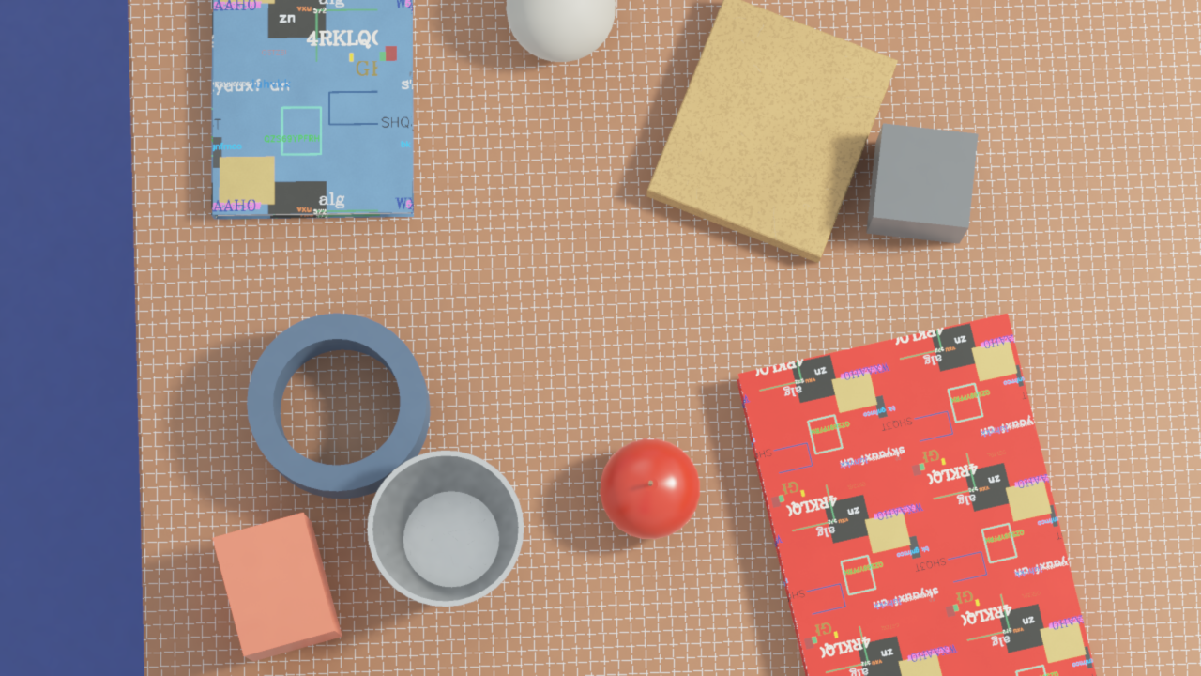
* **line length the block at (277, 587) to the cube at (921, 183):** 45 cm
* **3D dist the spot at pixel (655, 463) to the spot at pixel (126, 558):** 91 cm
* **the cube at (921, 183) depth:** 213 cm
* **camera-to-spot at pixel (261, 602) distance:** 210 cm
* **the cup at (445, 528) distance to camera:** 216 cm
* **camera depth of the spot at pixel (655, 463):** 211 cm
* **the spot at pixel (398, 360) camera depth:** 213 cm
